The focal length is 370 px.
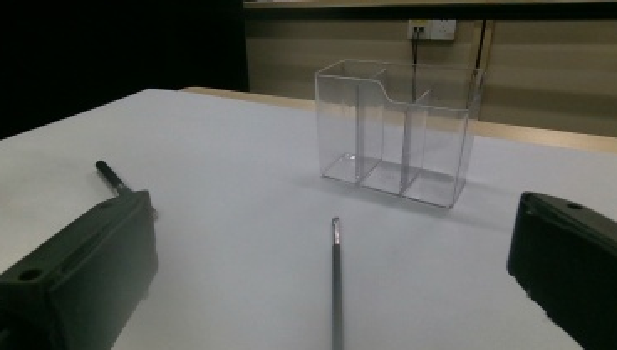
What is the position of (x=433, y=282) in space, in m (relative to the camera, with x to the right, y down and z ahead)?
(0.079, 0.068, 0.231)

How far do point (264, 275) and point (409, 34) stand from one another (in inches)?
54.42

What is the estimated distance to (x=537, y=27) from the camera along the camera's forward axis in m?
1.240

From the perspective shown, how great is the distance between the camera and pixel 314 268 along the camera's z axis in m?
0.248

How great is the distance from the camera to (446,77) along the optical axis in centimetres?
30.9

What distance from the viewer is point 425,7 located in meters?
1.035

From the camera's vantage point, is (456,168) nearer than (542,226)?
No

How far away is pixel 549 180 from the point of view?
1.077 ft

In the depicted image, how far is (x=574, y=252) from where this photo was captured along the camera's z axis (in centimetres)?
6.9

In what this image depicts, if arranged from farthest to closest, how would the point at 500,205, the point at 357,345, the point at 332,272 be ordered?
the point at 500,205 > the point at 332,272 > the point at 357,345

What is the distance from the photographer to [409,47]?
1447 millimetres

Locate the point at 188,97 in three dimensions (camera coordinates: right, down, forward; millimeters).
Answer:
(-207, -133, 623)

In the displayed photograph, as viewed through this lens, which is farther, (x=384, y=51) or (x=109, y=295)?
(x=384, y=51)

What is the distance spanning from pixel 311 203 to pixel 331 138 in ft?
0.204

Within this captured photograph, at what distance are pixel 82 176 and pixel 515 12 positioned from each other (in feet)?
3.398

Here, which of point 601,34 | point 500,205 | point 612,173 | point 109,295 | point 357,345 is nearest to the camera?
point 109,295

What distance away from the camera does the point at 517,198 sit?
30.7 centimetres

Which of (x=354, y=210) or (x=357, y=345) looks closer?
(x=357, y=345)

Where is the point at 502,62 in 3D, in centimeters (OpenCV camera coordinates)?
(70.2, -40.8, 133.8)

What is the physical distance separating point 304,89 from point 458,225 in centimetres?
156.8

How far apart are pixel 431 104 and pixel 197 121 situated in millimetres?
330

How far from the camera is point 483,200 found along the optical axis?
30.7 cm

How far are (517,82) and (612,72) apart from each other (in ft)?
0.864
